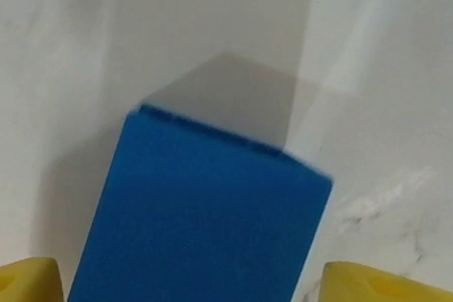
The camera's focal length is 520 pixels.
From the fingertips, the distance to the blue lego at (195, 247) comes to 2.5 centimeters.
